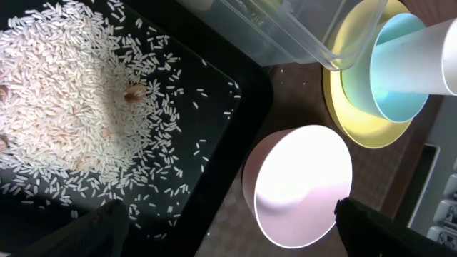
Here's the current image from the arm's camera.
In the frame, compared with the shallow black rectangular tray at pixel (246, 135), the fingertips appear lower.
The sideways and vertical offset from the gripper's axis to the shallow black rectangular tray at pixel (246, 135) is 1.5 cm to the right and 2.6 cm down.
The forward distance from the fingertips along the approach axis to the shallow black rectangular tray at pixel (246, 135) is 11.4 cm.
